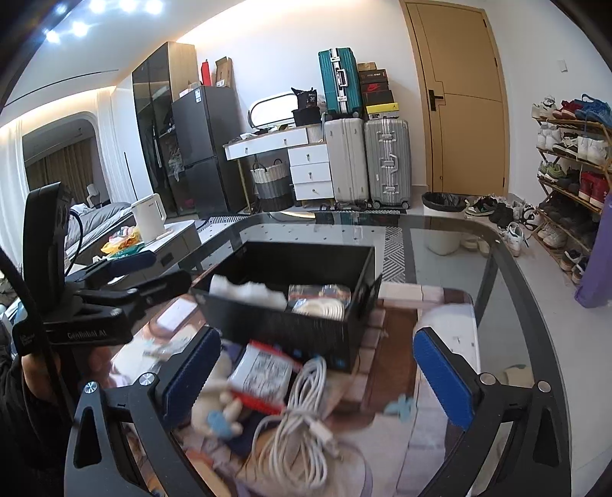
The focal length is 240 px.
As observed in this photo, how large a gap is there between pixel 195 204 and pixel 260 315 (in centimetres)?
268.0

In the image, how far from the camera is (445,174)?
1.97 metres

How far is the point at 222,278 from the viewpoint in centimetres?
25.1

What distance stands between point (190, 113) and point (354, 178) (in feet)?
5.86

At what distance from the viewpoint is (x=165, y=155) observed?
2.19 m

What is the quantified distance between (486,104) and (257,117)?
2352 mm

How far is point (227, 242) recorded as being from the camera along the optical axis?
56.2cm

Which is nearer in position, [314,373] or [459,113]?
[314,373]

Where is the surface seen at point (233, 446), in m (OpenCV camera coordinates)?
(-0.072, 0.156, 0.146)

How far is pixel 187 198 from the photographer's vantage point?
8.005 ft

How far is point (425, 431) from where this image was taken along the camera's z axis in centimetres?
13.9

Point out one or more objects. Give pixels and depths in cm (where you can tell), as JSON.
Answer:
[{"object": "red-edged packet", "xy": [264, 378], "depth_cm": 18.5}, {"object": "white cable coil", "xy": [301, 432]}]

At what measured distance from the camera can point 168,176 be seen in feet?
7.67

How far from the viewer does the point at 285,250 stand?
0.970ft

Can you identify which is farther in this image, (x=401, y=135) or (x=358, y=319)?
(x=401, y=135)

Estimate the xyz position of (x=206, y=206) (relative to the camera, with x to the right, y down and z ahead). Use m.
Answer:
(-1.232, -0.641, 2.339)

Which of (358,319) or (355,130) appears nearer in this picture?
(358,319)

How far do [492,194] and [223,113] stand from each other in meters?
2.82
